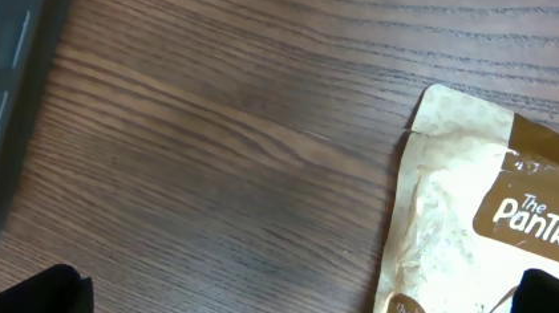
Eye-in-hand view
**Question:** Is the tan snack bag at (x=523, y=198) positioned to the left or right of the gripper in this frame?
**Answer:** Right

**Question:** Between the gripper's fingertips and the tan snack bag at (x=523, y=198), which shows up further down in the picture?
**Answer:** The gripper's fingertips

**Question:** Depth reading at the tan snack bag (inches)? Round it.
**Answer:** About 8 inches

